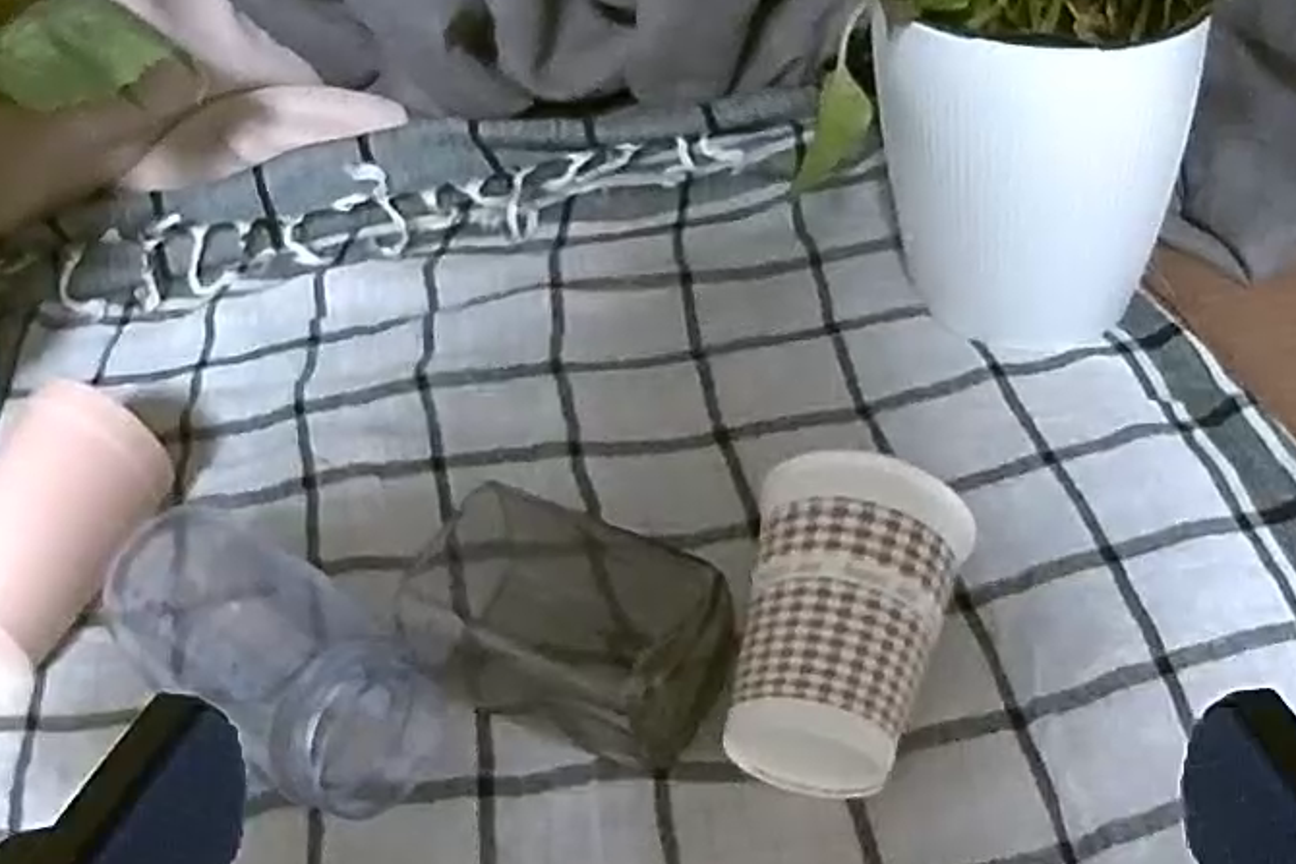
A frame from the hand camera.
In the frame, the pink cup @ (66, 484) relative to the white potted plant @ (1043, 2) is on the left.
The move from the patterned paper cup @ (861, 536) to the pink cup @ (66, 484) in camera left/right, up/down and forward/back is 296 mm to the left, 6 mm up and 56 mm forward.
In this shot, the vertical image direction of the white potted plant with respect to the patterned paper cup @ (861, 536) is up.
